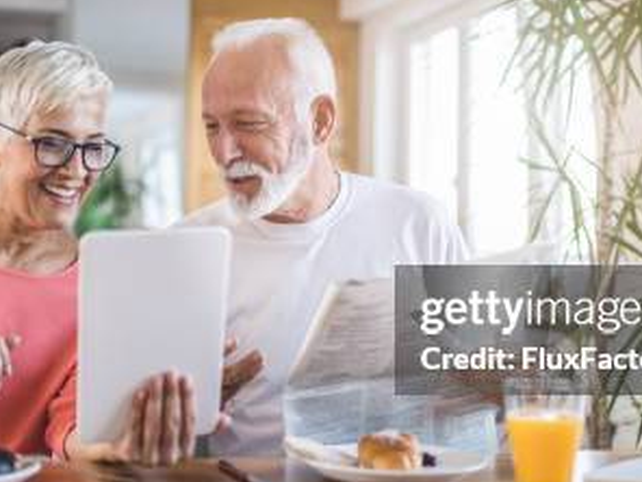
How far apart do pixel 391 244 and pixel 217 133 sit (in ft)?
1.34

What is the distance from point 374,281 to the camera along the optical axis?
138cm

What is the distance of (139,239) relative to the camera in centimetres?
122

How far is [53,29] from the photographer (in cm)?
733

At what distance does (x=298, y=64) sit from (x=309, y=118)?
11 centimetres

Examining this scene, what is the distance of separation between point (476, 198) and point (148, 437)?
14.7 ft

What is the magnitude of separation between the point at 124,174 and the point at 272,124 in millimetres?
4538

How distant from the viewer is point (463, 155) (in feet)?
19.1

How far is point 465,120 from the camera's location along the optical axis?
5.77 m

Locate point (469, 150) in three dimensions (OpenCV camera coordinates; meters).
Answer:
(0.76, -0.46, 5.75)

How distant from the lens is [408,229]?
2265 mm

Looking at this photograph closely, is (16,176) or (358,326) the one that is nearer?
(358,326)

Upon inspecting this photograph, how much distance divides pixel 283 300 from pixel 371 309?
765 millimetres

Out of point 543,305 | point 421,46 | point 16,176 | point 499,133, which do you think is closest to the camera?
point 16,176

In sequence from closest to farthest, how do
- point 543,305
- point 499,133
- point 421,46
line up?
point 543,305, point 499,133, point 421,46

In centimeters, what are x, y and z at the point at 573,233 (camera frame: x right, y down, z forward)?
(63, -2, 284)

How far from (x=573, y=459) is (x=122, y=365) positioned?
0.51 metres

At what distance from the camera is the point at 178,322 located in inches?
49.8

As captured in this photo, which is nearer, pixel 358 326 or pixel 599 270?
pixel 358 326

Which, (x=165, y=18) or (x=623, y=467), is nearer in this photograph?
(x=623, y=467)

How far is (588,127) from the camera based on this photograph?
4.55 metres

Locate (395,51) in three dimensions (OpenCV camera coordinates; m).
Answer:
(0.44, -1.11, 6.52)

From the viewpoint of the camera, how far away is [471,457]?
1391 millimetres
